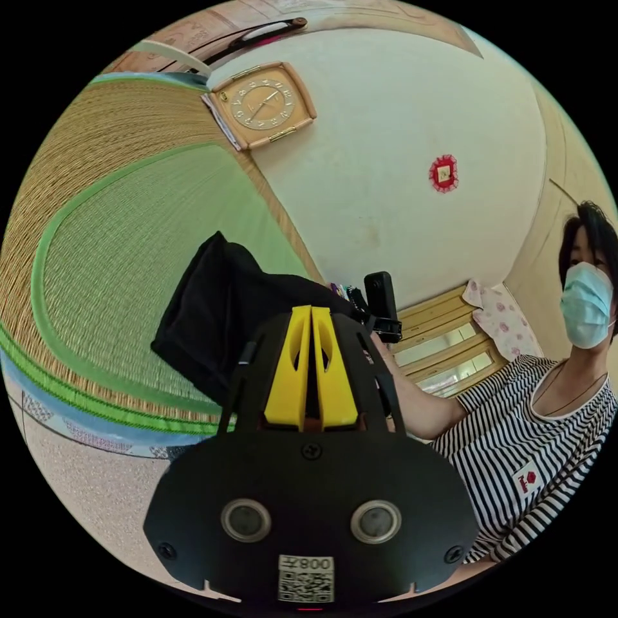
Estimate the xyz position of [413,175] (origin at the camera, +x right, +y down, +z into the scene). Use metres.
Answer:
(0.759, -1.033, 0.966)

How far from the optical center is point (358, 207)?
3.910ft

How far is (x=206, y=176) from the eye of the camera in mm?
378

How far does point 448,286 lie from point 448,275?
30.0 centimetres

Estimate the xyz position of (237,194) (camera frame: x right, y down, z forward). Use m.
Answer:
(-0.267, -0.443, 0.547)

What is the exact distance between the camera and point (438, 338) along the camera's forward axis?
209.8cm

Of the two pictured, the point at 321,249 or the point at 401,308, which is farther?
the point at 401,308

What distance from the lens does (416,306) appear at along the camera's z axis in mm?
2398

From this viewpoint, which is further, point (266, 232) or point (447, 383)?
point (447, 383)

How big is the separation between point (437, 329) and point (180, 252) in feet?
8.879

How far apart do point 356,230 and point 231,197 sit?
1118mm

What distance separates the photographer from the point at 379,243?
1493mm

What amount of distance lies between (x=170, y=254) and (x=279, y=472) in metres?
0.334

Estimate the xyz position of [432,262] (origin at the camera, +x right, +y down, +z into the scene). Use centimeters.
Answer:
(138.9, -60.1, 175.1)

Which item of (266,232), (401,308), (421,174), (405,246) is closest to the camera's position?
(266,232)

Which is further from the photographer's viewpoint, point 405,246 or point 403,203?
point 405,246

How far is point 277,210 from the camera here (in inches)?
38.10

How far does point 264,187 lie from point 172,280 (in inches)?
37.06

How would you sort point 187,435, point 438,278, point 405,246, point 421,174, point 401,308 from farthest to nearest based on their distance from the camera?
point 401,308, point 438,278, point 405,246, point 421,174, point 187,435

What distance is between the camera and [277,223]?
0.887 metres

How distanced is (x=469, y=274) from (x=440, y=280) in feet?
1.948

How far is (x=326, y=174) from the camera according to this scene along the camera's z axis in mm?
974

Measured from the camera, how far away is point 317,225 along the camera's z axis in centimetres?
129.5
